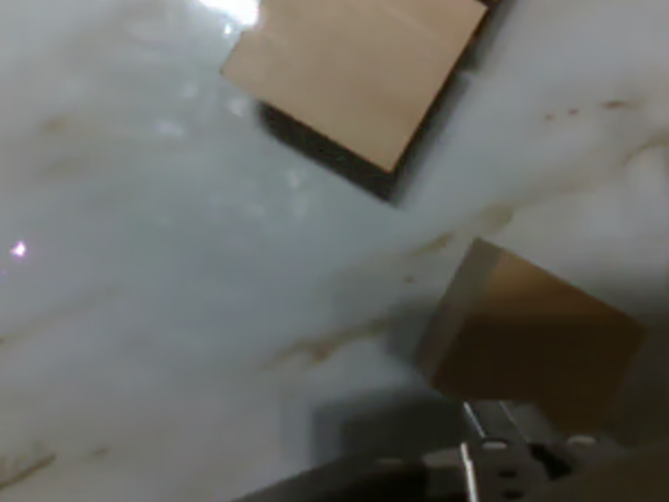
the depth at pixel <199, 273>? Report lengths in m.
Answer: 0.420
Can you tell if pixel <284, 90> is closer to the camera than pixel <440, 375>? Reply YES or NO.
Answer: YES
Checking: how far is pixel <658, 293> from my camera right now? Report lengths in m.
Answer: 0.427
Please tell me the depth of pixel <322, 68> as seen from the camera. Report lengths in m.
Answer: 0.300
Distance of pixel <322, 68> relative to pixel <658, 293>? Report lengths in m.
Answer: 0.202
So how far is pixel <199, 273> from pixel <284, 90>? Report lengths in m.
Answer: 0.139
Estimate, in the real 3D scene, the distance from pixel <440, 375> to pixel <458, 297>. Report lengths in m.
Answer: 0.040
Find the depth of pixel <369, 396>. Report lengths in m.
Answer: 0.427
